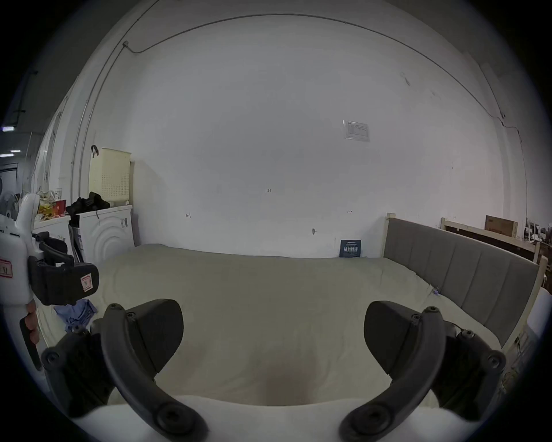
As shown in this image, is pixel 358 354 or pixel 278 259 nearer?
pixel 358 354

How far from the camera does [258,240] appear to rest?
3.909 feet

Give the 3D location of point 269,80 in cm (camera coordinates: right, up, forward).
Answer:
(-5.5, 114.4, 100.4)

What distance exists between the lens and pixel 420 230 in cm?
70.2

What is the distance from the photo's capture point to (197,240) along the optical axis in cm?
121.3

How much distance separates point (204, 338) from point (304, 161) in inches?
44.76

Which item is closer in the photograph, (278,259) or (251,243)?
(278,259)

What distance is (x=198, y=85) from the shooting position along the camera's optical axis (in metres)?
1.02

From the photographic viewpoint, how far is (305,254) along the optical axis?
119.4 centimetres

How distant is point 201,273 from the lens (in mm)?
802

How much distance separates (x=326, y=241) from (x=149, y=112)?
2054mm

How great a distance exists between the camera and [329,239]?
117.3 centimetres

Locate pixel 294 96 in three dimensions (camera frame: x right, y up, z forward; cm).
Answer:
(14.3, 96.4, 102.0)

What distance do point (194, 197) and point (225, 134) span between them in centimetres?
54.1

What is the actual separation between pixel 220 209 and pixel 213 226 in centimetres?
14.2

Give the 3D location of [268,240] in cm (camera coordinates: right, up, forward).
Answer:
(-5.4, -13.9, 118.9)

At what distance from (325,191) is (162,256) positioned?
1.25m

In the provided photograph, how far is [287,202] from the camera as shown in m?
1.15

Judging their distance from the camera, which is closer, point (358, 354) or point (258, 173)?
point (358, 354)

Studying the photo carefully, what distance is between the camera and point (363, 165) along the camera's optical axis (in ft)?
3.55

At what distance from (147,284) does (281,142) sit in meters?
1.20

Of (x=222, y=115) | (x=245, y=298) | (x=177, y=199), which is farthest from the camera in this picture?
(x=177, y=199)

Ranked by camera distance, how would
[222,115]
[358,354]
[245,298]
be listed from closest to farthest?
1. [358,354]
2. [245,298]
3. [222,115]
